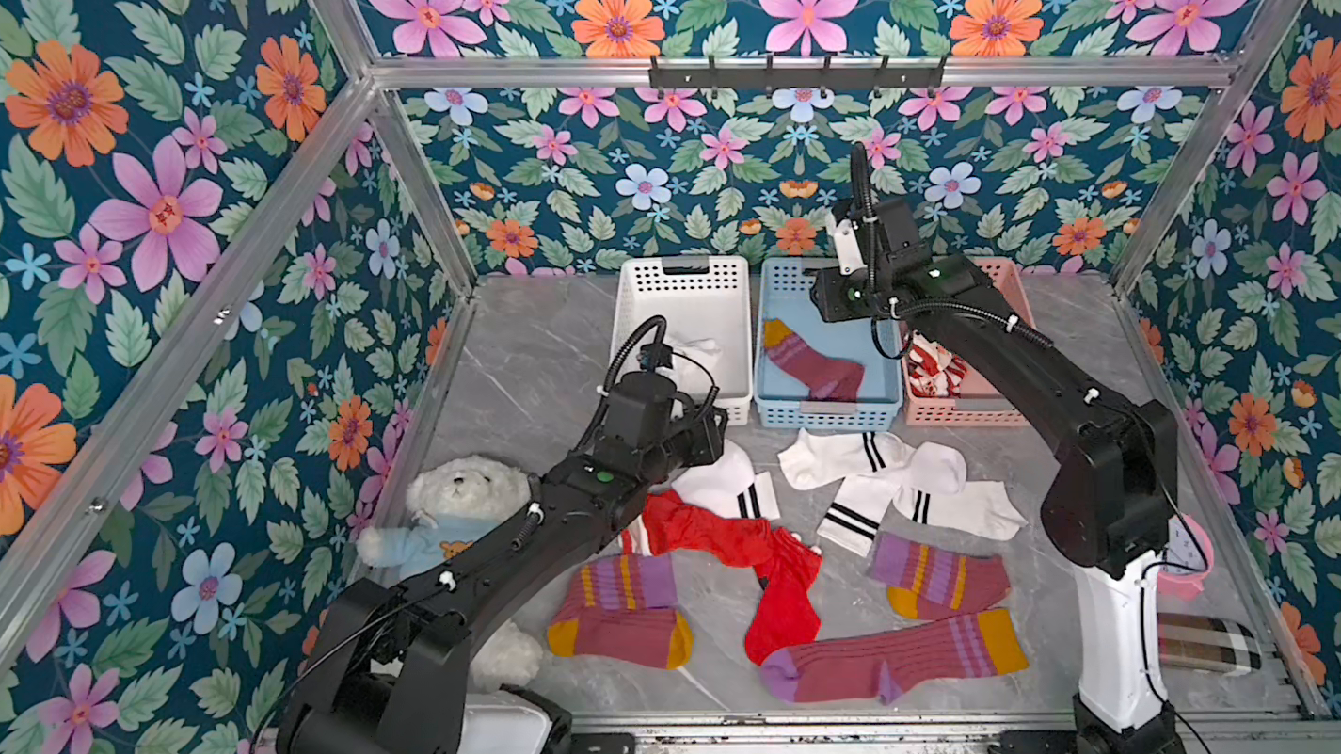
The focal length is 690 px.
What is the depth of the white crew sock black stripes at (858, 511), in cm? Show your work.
True size: about 11.1 cm
Opposite edges: (840, 547), (876, 475)
Apparent size = sqrt((876 - 840)^2 + (547 - 475)^2) = 80 px
Depth = focal length * true size / apparent size = 690 * 11.1 / 80 = 95.7 cm
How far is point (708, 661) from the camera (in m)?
0.834
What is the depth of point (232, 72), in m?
0.738
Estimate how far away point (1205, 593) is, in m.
0.864
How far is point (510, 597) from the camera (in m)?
0.509
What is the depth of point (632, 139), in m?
1.055
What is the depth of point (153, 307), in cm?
64.8
